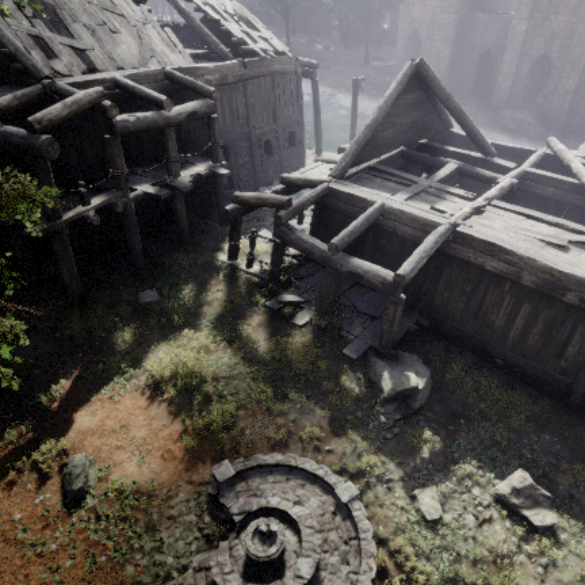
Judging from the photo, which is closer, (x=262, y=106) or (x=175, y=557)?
(x=175, y=557)

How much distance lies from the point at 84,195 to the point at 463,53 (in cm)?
3782

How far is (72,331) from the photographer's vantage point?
13213mm

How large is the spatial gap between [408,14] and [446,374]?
40.0 metres

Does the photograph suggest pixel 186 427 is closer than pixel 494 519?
No

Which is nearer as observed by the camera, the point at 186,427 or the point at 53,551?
the point at 53,551

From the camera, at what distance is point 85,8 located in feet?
57.6

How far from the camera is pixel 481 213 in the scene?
44.0ft

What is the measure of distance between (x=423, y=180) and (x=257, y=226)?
27.8 ft

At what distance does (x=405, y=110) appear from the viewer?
16.7m

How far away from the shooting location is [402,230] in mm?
13023

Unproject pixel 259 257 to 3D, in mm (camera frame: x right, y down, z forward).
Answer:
(-1220, -1278, 16888)

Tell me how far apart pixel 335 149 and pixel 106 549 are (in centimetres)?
3087

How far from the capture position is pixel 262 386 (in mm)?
11838

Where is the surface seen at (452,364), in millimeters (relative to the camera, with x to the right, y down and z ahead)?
(4440, 2018, 11570)

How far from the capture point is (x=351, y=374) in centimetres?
1212

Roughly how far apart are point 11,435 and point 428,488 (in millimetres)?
9862

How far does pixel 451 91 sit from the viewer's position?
134 feet

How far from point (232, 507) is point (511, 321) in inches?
346

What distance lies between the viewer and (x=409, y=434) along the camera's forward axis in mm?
10471

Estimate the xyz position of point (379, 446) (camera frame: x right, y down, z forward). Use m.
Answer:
(2.18, 3.82, 10.40)

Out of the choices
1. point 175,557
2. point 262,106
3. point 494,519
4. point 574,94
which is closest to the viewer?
point 175,557

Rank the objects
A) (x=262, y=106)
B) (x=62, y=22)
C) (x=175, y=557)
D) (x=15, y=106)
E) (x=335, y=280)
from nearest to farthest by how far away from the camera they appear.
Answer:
(x=175, y=557), (x=335, y=280), (x=15, y=106), (x=62, y=22), (x=262, y=106)
